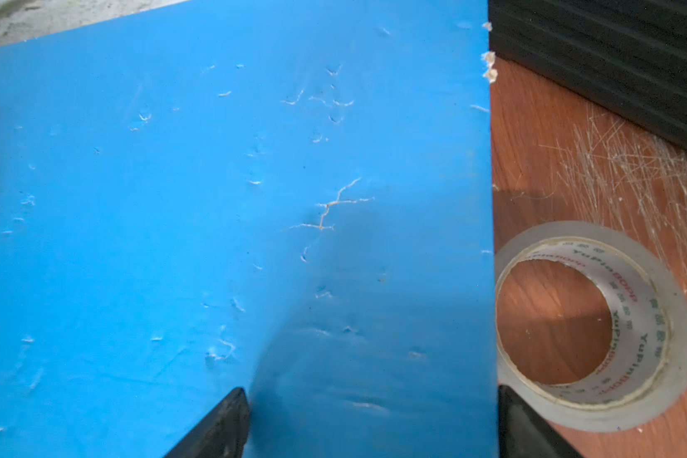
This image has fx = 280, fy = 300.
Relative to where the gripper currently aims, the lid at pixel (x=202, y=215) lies 2.9 inches to the left and 1.8 inches up.
